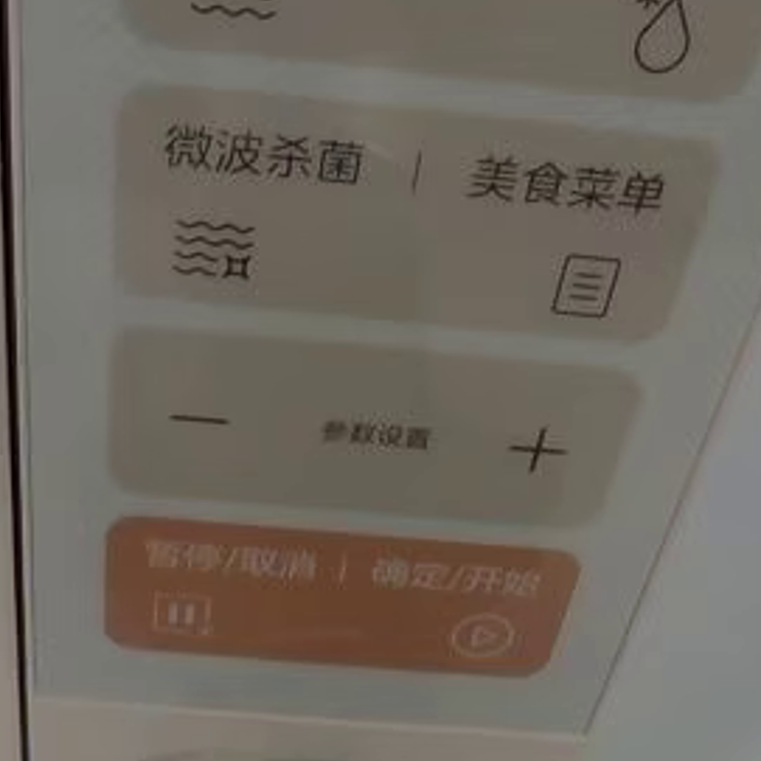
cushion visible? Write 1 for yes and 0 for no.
0

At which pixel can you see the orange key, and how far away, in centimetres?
x=343, y=605, 13.9 cm

